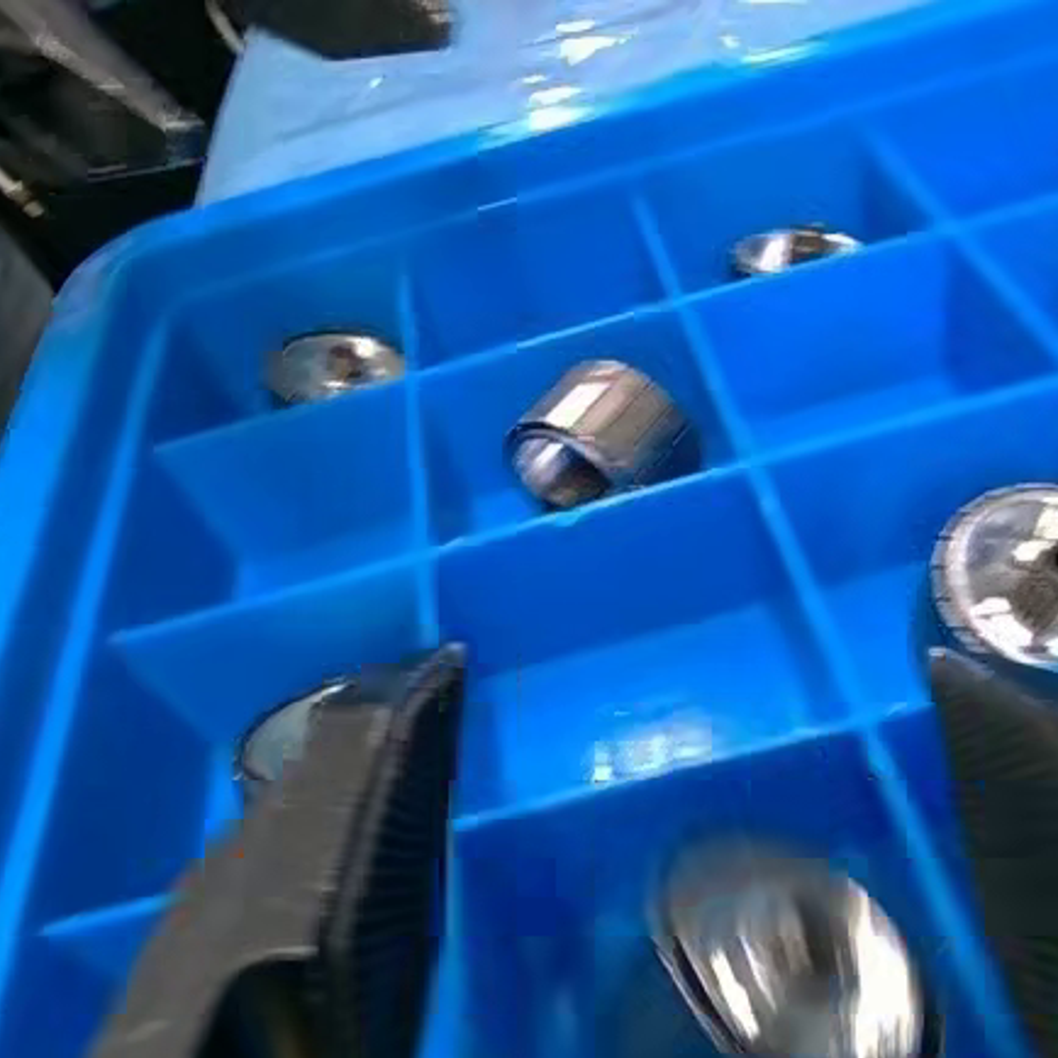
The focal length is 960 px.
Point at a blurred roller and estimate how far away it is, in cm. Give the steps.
Position in the image: (791, 973)
Endpoints: (709, 1035), (883, 910)
Size in pixels = √((883 - 709)² + (1035 - 910)²) = 214 px
Physical size ≈ 2.3 cm
Depth = focal length × physical size / size in pixels = 960 × 2.3 / 214 = 10.3 cm
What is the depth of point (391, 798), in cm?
7.1
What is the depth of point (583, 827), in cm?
12.4
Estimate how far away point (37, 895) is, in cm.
11.6
